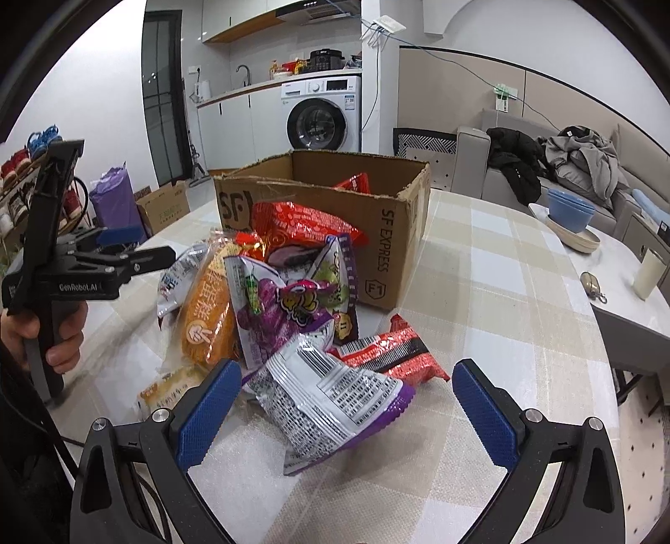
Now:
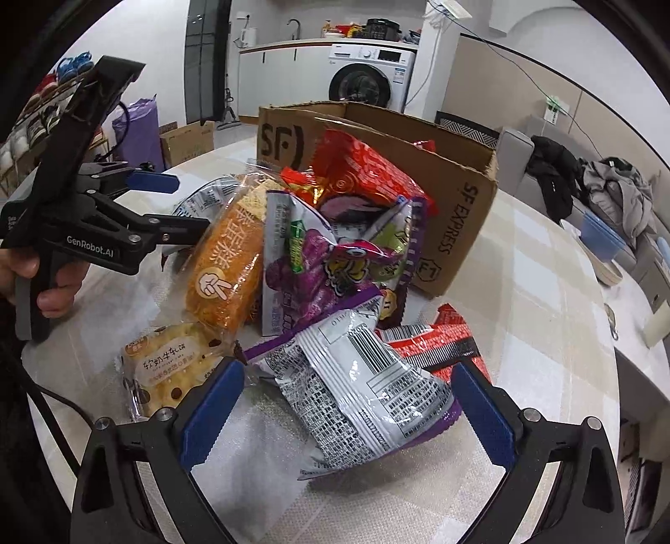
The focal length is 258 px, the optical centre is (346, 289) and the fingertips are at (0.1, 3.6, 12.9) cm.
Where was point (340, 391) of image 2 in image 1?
[296, 394]
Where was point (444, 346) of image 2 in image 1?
[392, 349]
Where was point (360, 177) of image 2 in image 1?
[289, 231]
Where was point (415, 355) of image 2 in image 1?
[367, 362]
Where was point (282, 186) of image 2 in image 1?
[239, 247]
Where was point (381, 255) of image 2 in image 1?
[318, 288]
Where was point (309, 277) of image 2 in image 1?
[268, 316]
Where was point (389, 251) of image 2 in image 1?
[325, 283]
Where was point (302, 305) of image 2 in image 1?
[269, 338]
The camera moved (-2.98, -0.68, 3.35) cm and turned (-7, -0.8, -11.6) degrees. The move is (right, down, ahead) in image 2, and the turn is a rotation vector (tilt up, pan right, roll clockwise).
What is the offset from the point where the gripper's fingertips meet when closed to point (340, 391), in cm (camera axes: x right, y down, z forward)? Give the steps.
In image 1: (296, 394)
Lens distortion: too large to triangulate
Estimated depth ≈ 9.5 cm
Right of the camera ≈ -0.2 cm
Down from the camera ≈ 4.0 cm
From the fingertips = (right, down, depth) - fingertips = (-0.2, 4.0, 9.5) - (0.1, 3.6, 12.9) = (-0.3, 0.4, -3.4) cm
Between the fingers? maybe
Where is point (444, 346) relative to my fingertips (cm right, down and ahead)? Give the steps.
In image 1: (392, 349)
Lens distortion: too large to triangulate
Estimated depth ≈ 13.8 cm
Right of the camera ≈ 5.6 cm
Down from the camera ≈ 3.2 cm
From the fingertips = (right, down, depth) - fingertips = (5.6, 3.2, 13.8) - (0.1, 3.6, 12.9) = (5.5, -0.4, 0.9) cm
Between the fingers? no
